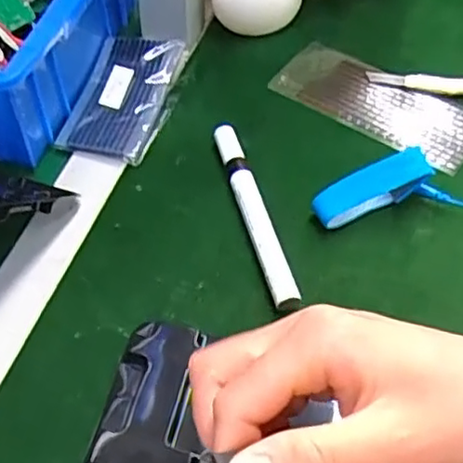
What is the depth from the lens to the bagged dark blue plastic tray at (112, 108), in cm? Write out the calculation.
Opposite edges: (55, 147), (182, 43)
Physical size parallel to the image plane ≈ 11.9 cm
Size in pixels = √((182 - 55)² + (147 - 43)²) = 164 px
Focal length ≈ 660 px
Distance = focal length × physical size / size in pixels = 660 × 11.9 / 164 = 47.9 cm
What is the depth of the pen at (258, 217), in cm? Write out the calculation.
Opposite edges: (220, 124), (291, 310)
Physical size parallel to the image plane ≈ 12.4 cm
Size in pixels = √((291 - 220)² + (310 - 124)²) = 199 px
Distance = focal length × physical size / size in pixels = 660 × 12.4 / 199 = 41.1 cm
